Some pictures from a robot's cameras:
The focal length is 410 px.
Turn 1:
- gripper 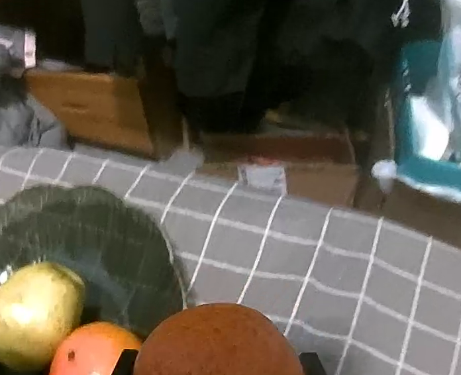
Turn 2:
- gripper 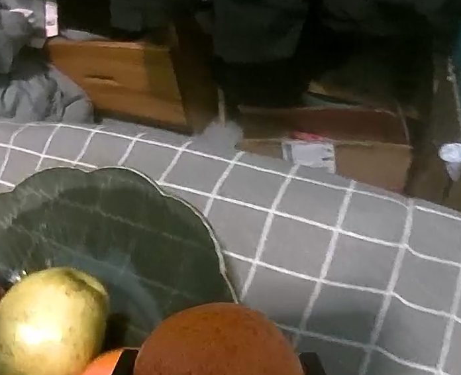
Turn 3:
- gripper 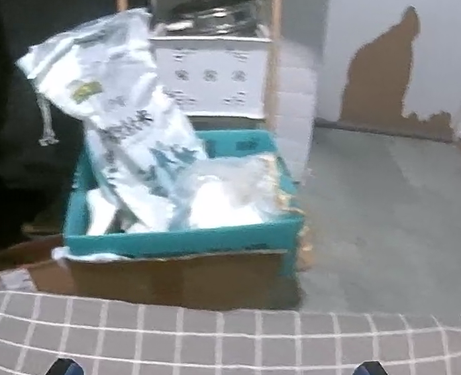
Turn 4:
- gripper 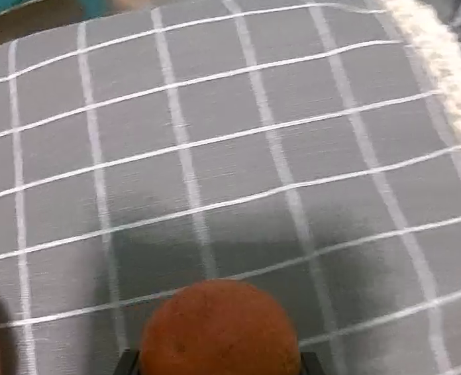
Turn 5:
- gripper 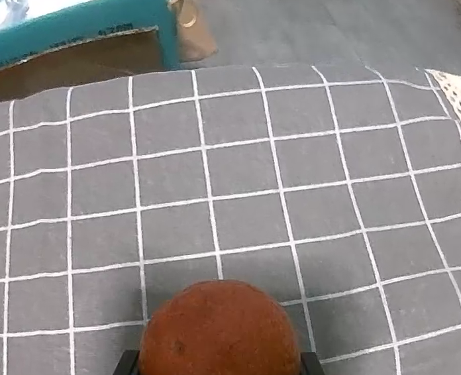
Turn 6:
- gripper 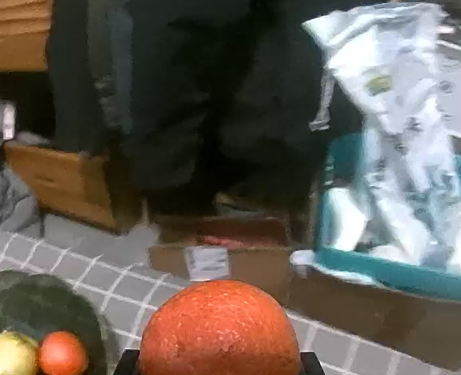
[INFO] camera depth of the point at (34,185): 37.7 inches
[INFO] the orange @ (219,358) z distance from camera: 3.5 inches
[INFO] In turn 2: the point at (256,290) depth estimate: 9.0 inches
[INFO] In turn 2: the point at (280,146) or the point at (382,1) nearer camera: The point at (382,1)
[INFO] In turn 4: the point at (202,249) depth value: 6.5 inches
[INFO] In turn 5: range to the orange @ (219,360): 3.4 inches
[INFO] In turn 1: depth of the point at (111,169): 14.1 inches
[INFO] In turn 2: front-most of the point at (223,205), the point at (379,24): The point at (223,205)
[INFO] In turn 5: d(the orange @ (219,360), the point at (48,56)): 16.4 inches
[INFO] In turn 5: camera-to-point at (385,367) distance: 6.8 inches
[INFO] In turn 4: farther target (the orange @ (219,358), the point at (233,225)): The point at (233,225)
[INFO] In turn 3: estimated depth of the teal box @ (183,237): 22.2 inches
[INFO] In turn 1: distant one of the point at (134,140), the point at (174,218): The point at (134,140)
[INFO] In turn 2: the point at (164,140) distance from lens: 11.9 inches
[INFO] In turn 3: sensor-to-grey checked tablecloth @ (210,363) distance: 14.6 inches
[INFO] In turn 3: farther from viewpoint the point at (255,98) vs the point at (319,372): The point at (255,98)
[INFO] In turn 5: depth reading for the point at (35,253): 8.3 inches
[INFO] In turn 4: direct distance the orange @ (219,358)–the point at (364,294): 3.1 inches
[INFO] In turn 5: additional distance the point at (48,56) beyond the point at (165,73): 5.8 inches
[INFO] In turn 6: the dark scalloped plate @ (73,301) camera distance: 14.1 inches
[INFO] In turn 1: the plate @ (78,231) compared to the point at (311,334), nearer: The point at (311,334)
